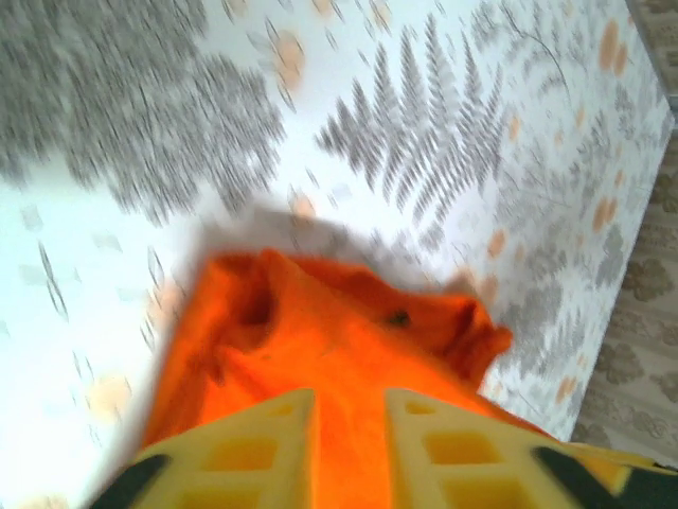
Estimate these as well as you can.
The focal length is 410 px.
Ignoring sideways offset, the orange cloth located at x=273, y=323 is ahead of the fingertips along the gripper's pointing direction by 5.1 cm.
The left/right displacement of the orange cloth located at x=273, y=323 relative to the tool tip is 2.6 cm to the left.
